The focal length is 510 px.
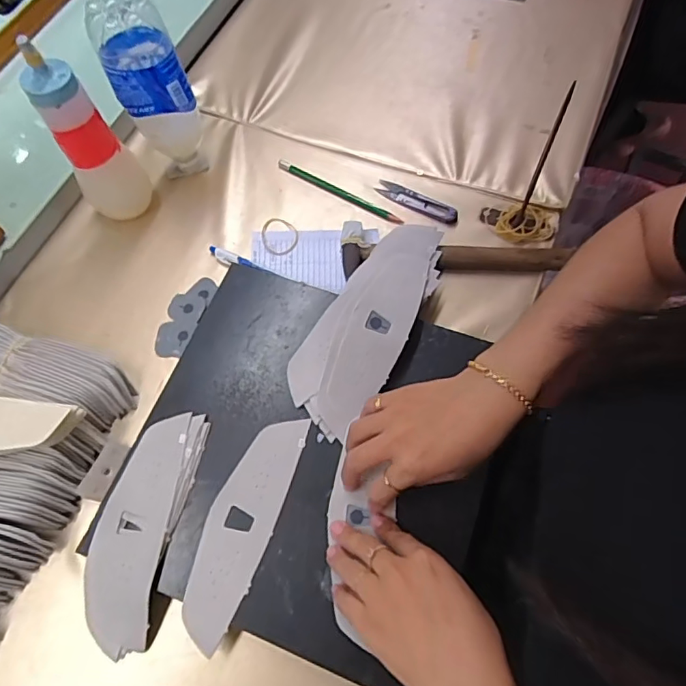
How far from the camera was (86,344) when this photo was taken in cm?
53.2

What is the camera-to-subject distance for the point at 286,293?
520 millimetres

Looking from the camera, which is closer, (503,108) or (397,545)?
(397,545)

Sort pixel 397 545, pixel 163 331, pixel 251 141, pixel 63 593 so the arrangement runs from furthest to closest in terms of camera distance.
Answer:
1. pixel 251 141
2. pixel 163 331
3. pixel 63 593
4. pixel 397 545

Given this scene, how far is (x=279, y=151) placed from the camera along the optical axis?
623 millimetres

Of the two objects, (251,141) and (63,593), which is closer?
(63,593)

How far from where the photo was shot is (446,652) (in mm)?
299

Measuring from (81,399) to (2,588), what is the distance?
0.538ft

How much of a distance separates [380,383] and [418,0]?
593 millimetres

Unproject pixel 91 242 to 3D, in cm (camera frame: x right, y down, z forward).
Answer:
(-28.4, -11.4, 57.6)

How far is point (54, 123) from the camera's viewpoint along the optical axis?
47.1 cm

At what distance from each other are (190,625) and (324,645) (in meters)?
0.11

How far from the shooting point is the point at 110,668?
1.351 ft

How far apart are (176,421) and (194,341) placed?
0.292ft

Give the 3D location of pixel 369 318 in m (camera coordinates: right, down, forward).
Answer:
(0.024, -0.022, 0.469)

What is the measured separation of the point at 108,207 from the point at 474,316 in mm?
420

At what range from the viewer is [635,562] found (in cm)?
22.9

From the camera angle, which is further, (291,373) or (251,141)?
(251,141)

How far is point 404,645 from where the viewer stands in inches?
12.21

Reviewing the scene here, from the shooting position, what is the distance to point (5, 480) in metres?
0.43

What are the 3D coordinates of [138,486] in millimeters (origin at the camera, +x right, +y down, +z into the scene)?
(-175, 123, 441)

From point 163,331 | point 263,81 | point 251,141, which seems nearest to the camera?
point 163,331

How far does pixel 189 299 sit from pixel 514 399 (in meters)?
0.35
